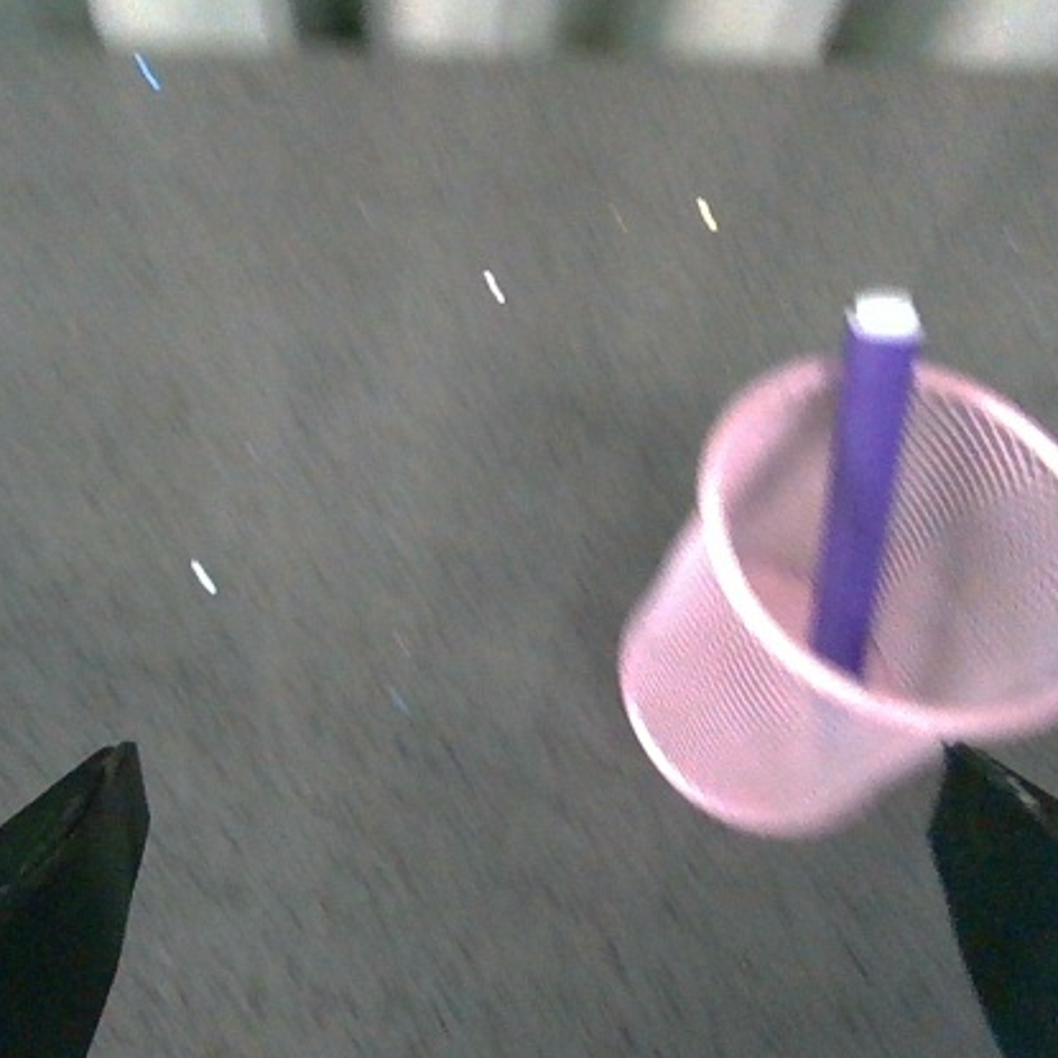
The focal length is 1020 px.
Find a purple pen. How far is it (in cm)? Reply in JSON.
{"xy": [883, 327], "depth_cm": 20.3}
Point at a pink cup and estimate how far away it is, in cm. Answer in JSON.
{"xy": [1003, 608], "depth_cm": 22.6}
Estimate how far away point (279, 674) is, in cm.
28.8
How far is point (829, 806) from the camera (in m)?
0.25
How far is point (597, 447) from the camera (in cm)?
33.5
